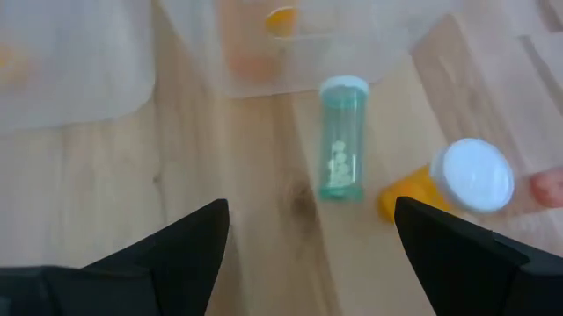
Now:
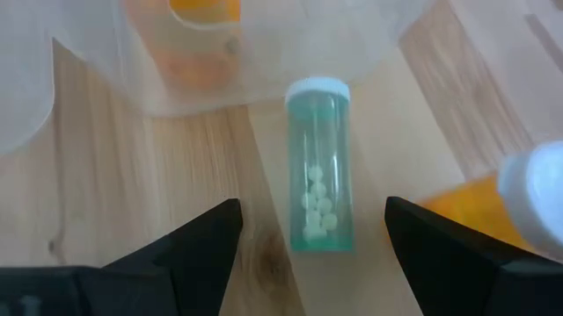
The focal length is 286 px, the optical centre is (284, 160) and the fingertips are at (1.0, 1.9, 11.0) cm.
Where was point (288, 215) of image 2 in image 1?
[317, 173]
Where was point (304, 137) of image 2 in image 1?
[333, 120]
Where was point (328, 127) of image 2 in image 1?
[351, 114]
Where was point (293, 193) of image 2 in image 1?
[322, 159]
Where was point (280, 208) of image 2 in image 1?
[311, 169]
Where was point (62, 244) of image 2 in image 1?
[162, 180]
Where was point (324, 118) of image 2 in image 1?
[349, 106]
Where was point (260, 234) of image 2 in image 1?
[295, 186]
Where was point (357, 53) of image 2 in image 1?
[377, 60]
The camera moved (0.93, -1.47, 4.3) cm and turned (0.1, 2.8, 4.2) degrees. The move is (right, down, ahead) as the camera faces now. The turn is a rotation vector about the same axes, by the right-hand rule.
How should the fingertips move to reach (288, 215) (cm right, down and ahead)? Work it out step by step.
Same point in image 1: (317, 173)
Lens distortion: small
With the camera's turn undone = (317, 173) rotated by (-0.1, -2.8, -4.2) degrees = (304, 172)
Parallax in y = 172 - 215 = -43 px
Pixels from centre = 172 - 160 = 12 px
Depth = (focal length · move down - pixels from centre · move ahead) / parallax = (286 · (-1.47) - 12 · 4.3) / (-43) = (-420.42 - 51.6) / (-43) = -472.02 / (-43) = 11.0 cm
Right of the camera = (x - centre x) · depth / focal length = (288 - 284) · 11.0 / 286 = 0.2 cm
Down from the camera = (y - centre y) · depth / focal length = (215 - 160) · 11.0 / 286 = 2.1 cm
From the fingertips = (right, down, depth) - fingertips = (0.2, 2.1, 11.0) - (1.0, 1.9, 11.0) = (-0.8, 0.2, 0.0) cm
Between the fingers? yes
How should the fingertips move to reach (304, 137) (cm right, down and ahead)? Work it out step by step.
Same point in image 1: (333, 120)
Lens distortion: small
With the camera's turn undone = (333, 120) rotated by (-0.1, -2.8, -4.2) degrees = (316, 118)
Parallax in y = 118 - 137 = -19 px
Pixels from centre = 118 - 160 = -42 px
Depth = (focal length · move down - pixels from centre · move ahead) / parallax = (286 · (-1.47) - (-42) · 4.3) / (-19) = (-420.42 - (-180.6)) / (-19) = -239.82 / (-19) = 12.6 cm
Right of the camera = (x - centre x) · depth / focal length = (304 - 284) · 12.6 / 286 = 0.9 cm
Down from the camera = (y - centre y) · depth / focal length = (137 - 160) · 12.6 / 286 = -1.0 cm
From the fingertips = (right, down, depth) - fingertips = (0.9, -1.0, 12.6) - (1.0, 1.9, 11.0) = (-0.1, -2.9, 1.6) cm
Between the fingers? no
